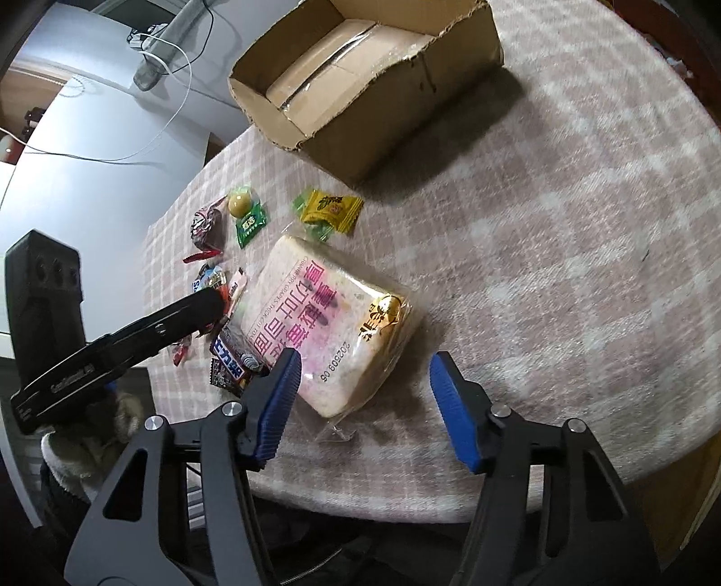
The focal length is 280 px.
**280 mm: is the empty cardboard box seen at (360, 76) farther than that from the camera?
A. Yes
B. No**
B.

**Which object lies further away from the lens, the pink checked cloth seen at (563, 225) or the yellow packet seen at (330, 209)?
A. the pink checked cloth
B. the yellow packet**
B.

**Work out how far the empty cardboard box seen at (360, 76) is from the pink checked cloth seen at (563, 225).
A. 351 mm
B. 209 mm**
B.

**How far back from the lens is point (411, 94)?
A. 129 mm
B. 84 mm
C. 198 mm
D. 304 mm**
A.

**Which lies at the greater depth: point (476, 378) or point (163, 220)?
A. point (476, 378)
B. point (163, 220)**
B.

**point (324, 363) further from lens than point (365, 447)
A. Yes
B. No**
B.

